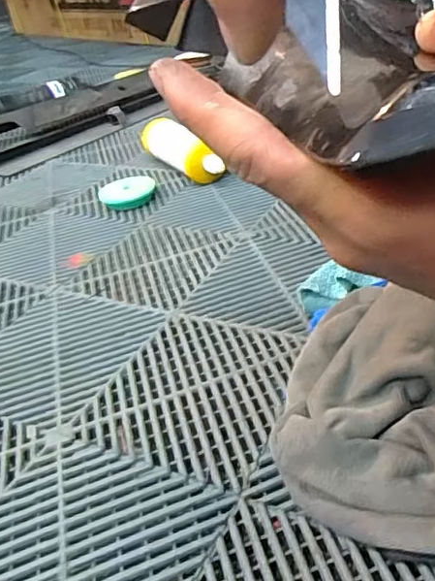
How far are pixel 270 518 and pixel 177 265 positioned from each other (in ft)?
1.363

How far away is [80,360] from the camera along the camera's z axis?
2.358ft

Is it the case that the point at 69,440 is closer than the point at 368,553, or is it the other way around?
the point at 368,553

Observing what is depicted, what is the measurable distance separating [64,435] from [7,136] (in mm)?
989

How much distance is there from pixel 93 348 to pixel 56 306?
0.112m

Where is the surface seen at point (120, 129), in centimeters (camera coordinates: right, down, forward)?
(-22.8, -38.7, 137.8)

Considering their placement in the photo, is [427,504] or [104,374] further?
[104,374]

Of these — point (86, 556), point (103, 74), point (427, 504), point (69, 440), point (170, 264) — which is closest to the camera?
point (427, 504)

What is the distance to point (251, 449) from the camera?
1.851 feet

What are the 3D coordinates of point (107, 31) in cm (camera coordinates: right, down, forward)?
(-45.4, -106.5, 231.7)

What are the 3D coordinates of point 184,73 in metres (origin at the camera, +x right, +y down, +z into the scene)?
(-0.010, -0.068, 0.176)

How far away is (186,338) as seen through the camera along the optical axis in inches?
28.07

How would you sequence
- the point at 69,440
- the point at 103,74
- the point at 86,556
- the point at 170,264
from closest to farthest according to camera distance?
the point at 86,556, the point at 69,440, the point at 170,264, the point at 103,74

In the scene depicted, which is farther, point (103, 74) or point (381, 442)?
point (103, 74)

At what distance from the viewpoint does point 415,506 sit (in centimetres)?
45.4

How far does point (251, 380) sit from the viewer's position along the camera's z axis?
633mm

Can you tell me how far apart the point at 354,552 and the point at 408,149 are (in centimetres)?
40.9

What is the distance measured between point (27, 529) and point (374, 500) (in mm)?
283

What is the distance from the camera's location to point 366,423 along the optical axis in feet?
1.625

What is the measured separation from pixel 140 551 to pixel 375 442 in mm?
199

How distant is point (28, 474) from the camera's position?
1.935 ft

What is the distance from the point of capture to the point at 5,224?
1.047 metres

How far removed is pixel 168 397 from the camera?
638 mm
